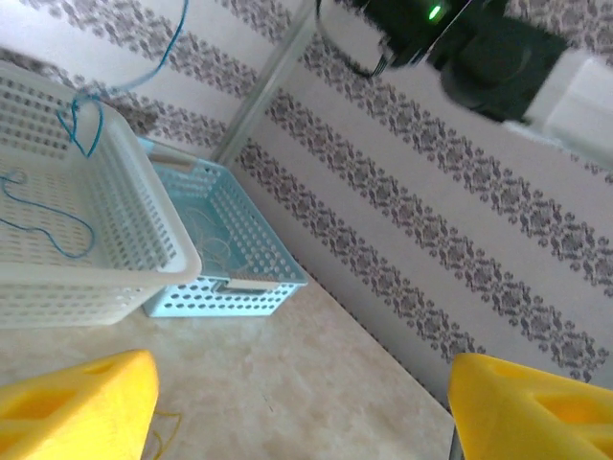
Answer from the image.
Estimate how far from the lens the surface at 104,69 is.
57.4 cm

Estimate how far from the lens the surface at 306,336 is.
56.5 cm

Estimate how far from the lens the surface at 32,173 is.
46.6 cm

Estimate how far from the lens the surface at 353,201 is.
77.6 cm

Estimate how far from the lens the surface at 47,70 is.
51.8 cm

